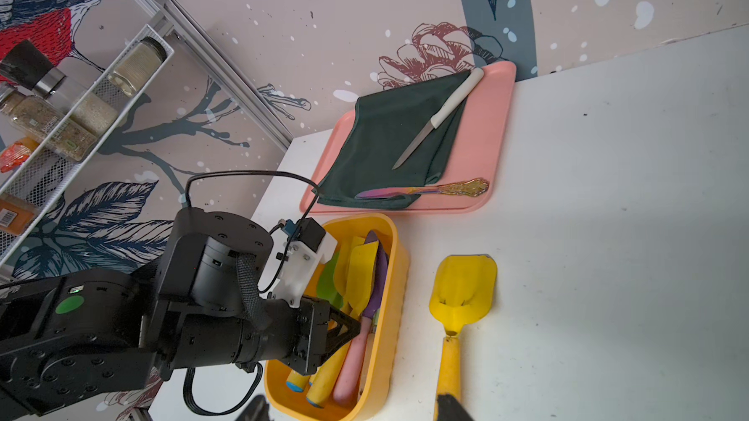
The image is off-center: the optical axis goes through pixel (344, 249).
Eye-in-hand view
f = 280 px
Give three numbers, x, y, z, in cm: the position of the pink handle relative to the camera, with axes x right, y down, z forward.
(-0.5, 15.6, 32.7)
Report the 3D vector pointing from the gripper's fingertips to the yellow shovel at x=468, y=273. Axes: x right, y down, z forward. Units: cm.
(13.5, -2.3, 22.8)
